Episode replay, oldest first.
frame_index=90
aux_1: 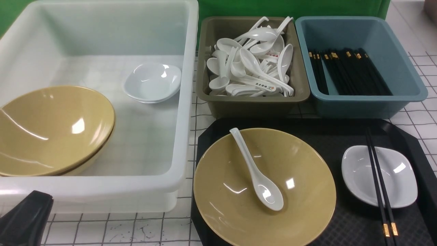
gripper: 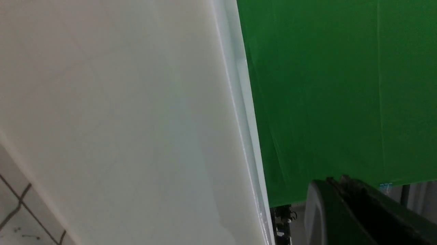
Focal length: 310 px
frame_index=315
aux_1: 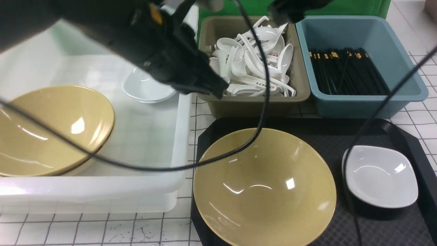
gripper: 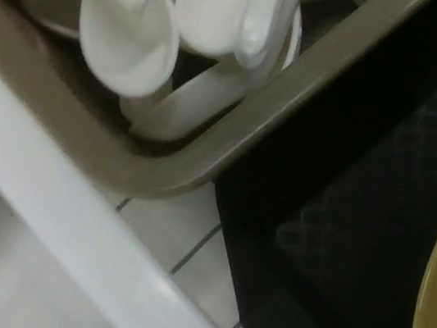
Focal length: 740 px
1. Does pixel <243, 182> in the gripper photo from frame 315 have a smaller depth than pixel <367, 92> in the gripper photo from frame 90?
Yes
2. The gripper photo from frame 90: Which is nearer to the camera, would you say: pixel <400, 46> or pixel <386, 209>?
pixel <386, 209>
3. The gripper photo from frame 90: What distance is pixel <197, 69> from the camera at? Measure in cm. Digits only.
33.5
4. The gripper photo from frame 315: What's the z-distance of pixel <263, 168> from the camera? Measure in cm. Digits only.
35.6
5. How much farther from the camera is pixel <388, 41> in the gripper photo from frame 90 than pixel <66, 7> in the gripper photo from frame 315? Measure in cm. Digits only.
14.7
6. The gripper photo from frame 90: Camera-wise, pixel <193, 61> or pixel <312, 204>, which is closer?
pixel <312, 204>
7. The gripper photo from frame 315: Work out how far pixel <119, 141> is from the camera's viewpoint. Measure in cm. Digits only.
27.7
